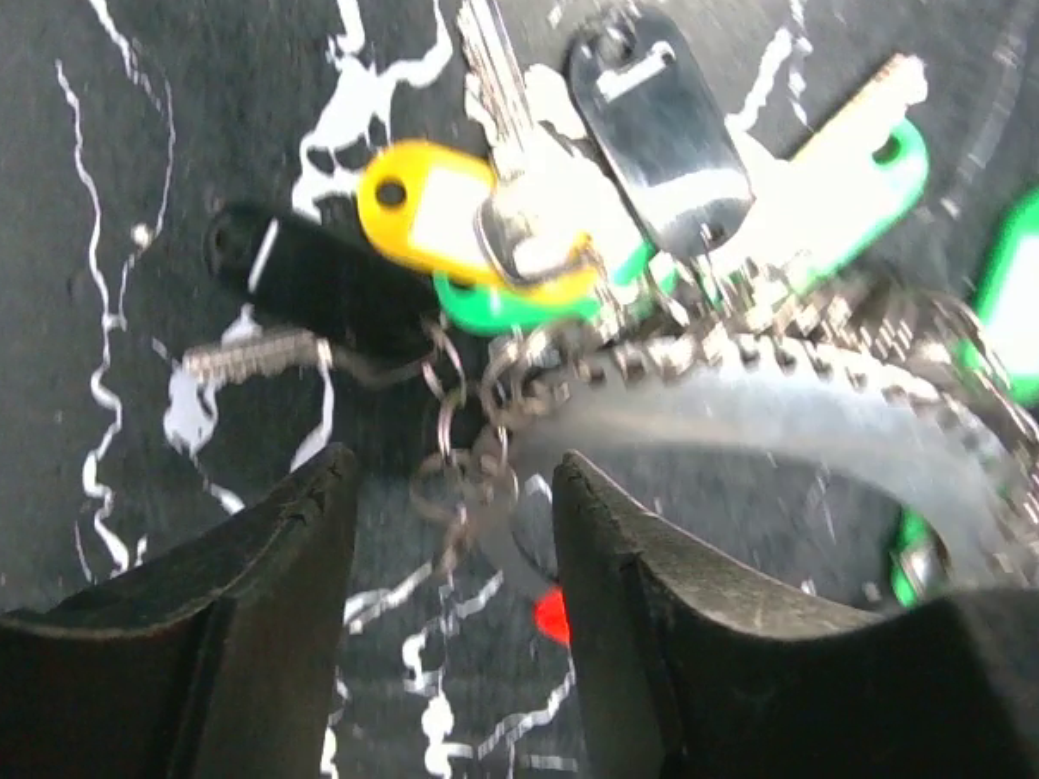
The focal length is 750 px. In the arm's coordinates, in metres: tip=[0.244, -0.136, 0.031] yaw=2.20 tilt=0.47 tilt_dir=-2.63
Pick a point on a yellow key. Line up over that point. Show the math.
Yellow key: at (429, 184)
Going straight down, the gripper lands at: (447, 425)
Error right in the image ≈ -0.003 m
Error up in the image ≈ 0.053 m
Image right, in the arm's axes = (cos(yaw), sin(yaw)) = (cos(2.20), sin(2.20)) = (-0.589, 0.808)
Image up, in the arm's axes = (-sin(yaw), cos(yaw)) = (-0.808, -0.589)
Move = error right × image right + error up × image up = -0.003 × (-0.589, 0.808) + 0.053 × (-0.808, -0.589) = (-0.041, -0.034) m
New position = tip + move = (0.244, -0.136) + (-0.041, -0.034) = (0.203, -0.170) m
Length of the move = √((-0.041)² + (-0.034)²) = 0.053 m
Lined up before the move (within 0.02 m)? 0.053 ≥ 0.02, so no
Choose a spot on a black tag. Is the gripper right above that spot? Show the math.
Black tag: at (651, 112)
Going straight down, the gripper lands at: (447, 425)
Error right in the image ≈ 0.038 m
Error up in the image ≈ 0.065 m
Image right, in the arm's axes = (cos(yaw), sin(yaw)) = (cos(2.20), sin(2.20)) = (-0.589, 0.808)
Image up, in the arm's axes = (-sin(yaw), cos(yaw)) = (-0.808, -0.589)
Move = error right × image right + error up × image up = 0.038 × (-0.589, 0.808) + 0.065 × (-0.808, -0.589) = (-0.075, -0.008) m
New position = tip + move = (0.244, -0.136) + (-0.075, -0.008) = (0.169, -0.144) m
Length of the move = √((-0.075)² + (-0.008)²) = 0.075 m
Lined up (within 0.02 m)? 0.075 ≥ 0.02, so no
